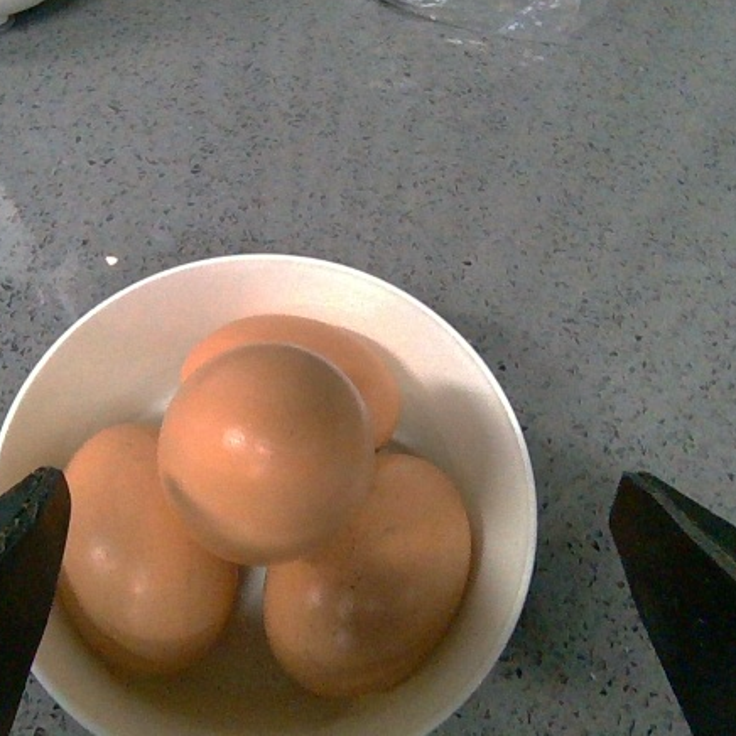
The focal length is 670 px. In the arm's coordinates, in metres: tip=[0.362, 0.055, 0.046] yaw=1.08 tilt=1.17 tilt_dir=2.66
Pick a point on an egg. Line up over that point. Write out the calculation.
Egg: pixel (265, 439)
Spot straight below the gripper: (320, 532)
Error right in the picture ≈ -0.010 m
Error up in the picture ≈ 0.012 m
Picture right, in the arm's axes = (cos(yaw), sin(yaw)) = (cos(1.08), sin(1.08)) = (0.471, 0.882)
Picture up, in the arm's axes = (-sin(yaw), cos(yaw)) = (-0.882, 0.471)
Move = error right * picture right + error up * picture up = -0.010 * (0.471, 0.882) + 0.012 * (-0.882, 0.471) = (-0.015, -0.003) m
Goal = tip + move = (0.362, 0.055) + (-0.015, -0.003) = (0.347, 0.052) m
Length of the move = sqrt((-0.015)^2 + (-0.003)^2) = 0.015 m
Lined up before moving (within 0.02 m)? 0.015 < 0.02, so yes
